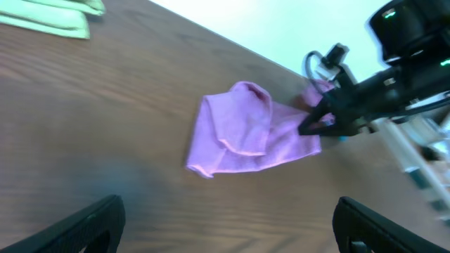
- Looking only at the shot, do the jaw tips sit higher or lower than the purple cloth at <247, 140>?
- Lower
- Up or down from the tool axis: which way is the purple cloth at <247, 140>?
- Down
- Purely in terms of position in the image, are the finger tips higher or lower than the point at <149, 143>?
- Lower
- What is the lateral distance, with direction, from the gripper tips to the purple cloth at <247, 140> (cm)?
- 3.5 cm right
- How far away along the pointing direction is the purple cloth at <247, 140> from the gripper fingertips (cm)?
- Approx. 26.1 cm
